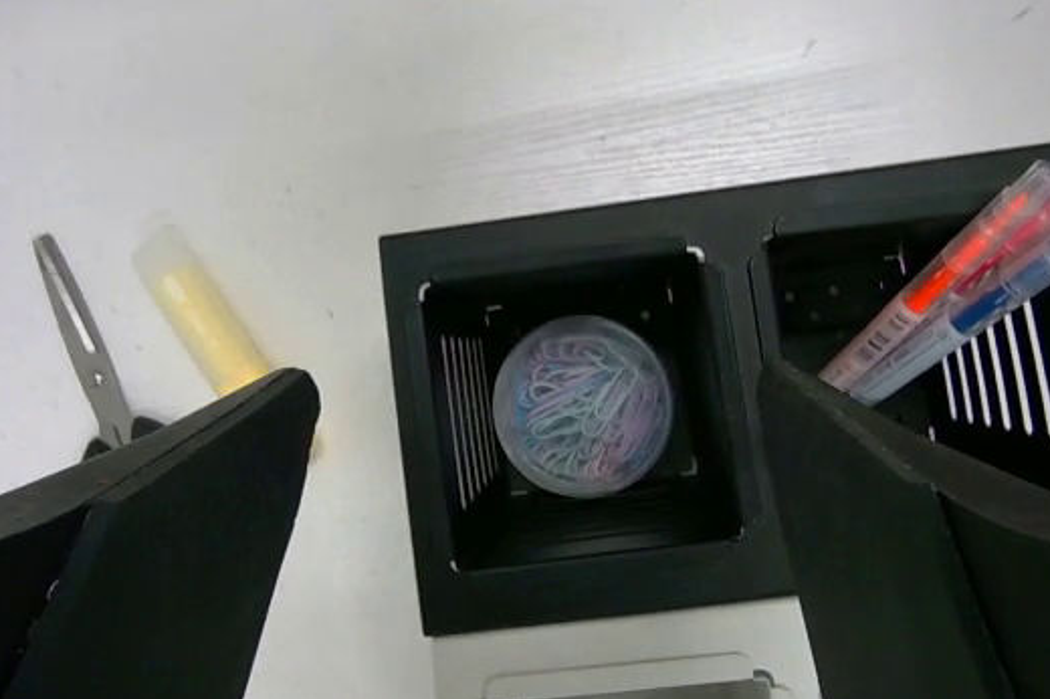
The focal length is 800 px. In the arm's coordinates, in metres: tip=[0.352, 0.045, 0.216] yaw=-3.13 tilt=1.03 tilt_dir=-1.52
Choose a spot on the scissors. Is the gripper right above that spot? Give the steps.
Scissors: pixel (118, 425)
Spot straight below the gripper: (573, 390)
Offset right in the image ≈ -0.203 m
Offset up in the image ≈ -0.012 m
Image right, in the arm's axes = (cos(yaw), sin(yaw)) = (cos(-3.13), sin(-3.13)) = (-1.000, -0.012)
Image up, in the arm's axes = (-sin(yaw), cos(yaw)) = (0.012, -1.000)
Move = offset right × image right + offset up × image up = -0.203 × (-1.000, -0.012) + (-0.012) × (0.012, -1.000) = (0.203, 0.014) m
Target = tip + move = (0.352, 0.045) + (0.203, 0.014) = (0.555, 0.059) m
Distance to move = √(0.203² + 0.014²) = 0.203 m
Lined up (within 0.02 m)? 0.203 ≥ 0.02, so no
